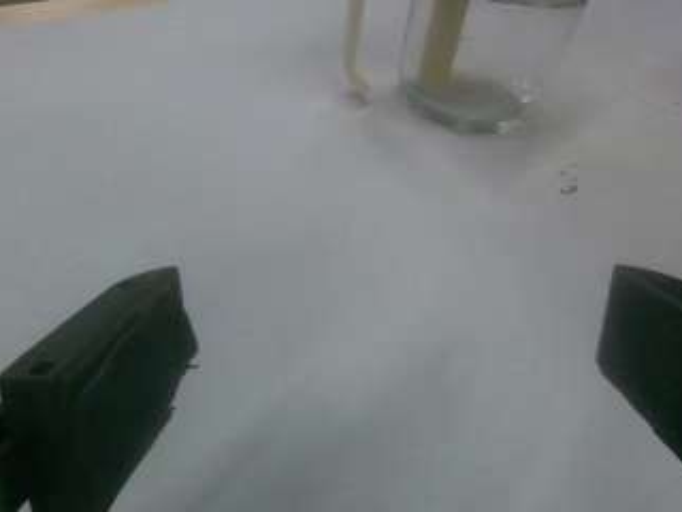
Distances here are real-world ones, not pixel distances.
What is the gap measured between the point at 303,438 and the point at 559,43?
219mm

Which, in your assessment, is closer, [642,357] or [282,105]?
[642,357]

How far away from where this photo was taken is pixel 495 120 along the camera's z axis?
0.831 feet

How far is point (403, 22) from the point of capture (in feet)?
1.170

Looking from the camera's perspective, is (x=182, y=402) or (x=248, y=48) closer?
(x=182, y=402)

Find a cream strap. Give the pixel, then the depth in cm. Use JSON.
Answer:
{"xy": [352, 54], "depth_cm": 28.4}

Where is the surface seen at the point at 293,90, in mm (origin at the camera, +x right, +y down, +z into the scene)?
(-28, -96, 269)

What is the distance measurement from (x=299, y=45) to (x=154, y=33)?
95 millimetres

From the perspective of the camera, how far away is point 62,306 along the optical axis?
0.155m

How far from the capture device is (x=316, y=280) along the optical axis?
0.173 meters

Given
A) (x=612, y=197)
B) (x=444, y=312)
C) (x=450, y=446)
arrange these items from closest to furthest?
(x=450, y=446), (x=444, y=312), (x=612, y=197)

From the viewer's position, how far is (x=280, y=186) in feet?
0.681

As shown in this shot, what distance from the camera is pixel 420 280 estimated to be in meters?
0.177

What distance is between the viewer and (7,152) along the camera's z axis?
0.207m

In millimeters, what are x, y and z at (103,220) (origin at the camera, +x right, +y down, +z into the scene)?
(-94, -14, 184)

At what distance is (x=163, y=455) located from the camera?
12.5cm

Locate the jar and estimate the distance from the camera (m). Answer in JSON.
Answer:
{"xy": [486, 65], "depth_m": 0.229}

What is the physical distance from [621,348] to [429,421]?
0.074 meters

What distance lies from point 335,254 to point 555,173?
130mm
